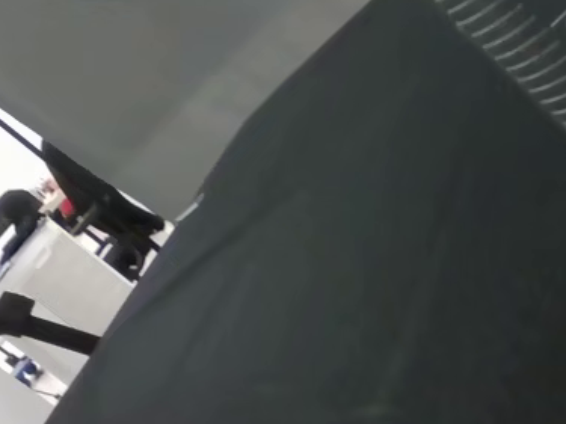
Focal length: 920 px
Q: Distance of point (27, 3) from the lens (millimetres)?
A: 2182 millimetres
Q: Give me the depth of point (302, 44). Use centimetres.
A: 206.6 centimetres
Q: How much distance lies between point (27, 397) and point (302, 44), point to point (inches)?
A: 42.0 inches
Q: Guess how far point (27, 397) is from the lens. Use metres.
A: 2.202 metres
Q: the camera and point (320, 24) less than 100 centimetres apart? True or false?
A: false
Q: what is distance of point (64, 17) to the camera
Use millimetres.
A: 2189 millimetres
